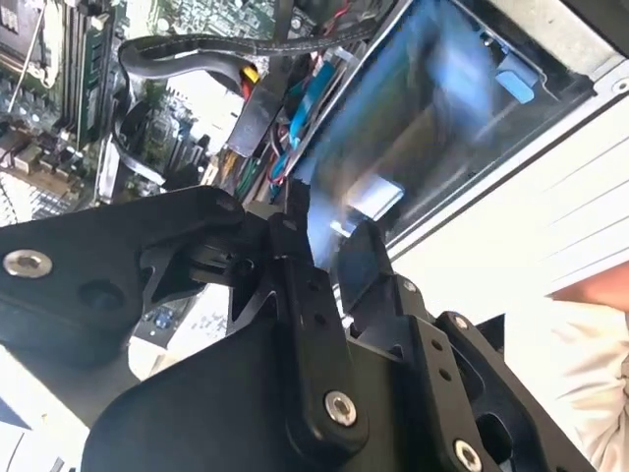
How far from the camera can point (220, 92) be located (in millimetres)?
321

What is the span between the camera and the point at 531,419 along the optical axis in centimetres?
8.5

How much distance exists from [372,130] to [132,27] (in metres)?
0.237

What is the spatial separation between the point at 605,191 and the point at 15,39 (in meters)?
0.532

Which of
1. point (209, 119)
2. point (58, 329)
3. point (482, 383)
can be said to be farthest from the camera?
point (209, 119)

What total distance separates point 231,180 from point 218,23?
0.115 meters

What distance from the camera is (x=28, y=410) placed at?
0.062 meters

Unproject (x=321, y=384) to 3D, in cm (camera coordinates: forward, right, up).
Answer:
(6.6, 0.1, -2.5)

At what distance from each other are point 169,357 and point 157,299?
341 mm

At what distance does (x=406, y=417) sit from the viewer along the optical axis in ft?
0.252

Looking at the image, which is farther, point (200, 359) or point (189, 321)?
point (189, 321)

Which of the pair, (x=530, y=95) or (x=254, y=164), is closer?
(x=530, y=95)

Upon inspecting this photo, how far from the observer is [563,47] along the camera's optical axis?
0.390 feet

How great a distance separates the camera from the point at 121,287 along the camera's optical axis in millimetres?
68

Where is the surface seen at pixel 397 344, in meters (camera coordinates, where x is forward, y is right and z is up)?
(0.097, 0.021, -0.027)

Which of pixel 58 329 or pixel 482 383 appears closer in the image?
pixel 58 329

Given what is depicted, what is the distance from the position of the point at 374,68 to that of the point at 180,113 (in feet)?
0.800

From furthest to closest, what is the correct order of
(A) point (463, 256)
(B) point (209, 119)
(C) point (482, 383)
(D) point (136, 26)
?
(A) point (463, 256) > (B) point (209, 119) > (D) point (136, 26) > (C) point (482, 383)

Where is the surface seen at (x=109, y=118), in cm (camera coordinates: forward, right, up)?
(36.3, -19.2, 11.0)

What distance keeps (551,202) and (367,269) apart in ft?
1.049

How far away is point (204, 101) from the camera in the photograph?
332 mm

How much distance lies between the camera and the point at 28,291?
0.196 ft

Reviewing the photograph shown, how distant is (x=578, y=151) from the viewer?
0.325 m
